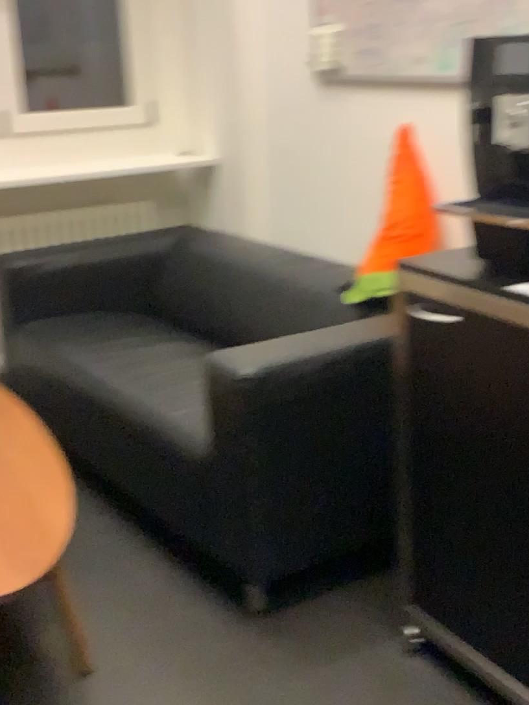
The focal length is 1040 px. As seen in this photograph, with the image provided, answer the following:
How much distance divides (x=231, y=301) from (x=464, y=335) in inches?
56.2

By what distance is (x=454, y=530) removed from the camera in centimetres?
217

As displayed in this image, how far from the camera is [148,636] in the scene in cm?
250

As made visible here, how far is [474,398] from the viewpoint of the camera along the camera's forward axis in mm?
2071

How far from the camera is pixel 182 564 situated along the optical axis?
2.83m

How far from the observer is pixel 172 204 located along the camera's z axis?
13.7ft

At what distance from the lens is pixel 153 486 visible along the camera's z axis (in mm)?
2947

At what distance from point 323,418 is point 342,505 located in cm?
26

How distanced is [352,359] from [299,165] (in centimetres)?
139

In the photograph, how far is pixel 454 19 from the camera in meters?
2.72

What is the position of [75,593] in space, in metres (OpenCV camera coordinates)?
(-0.48, 0.61, 2.69)

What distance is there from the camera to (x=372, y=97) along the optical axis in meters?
3.25

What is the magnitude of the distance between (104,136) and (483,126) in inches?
100

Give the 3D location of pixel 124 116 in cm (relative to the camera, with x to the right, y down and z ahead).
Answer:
(-57, -96, 421)

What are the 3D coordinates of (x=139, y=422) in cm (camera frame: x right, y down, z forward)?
(-31, 18, 264)

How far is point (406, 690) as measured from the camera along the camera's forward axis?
2256 mm
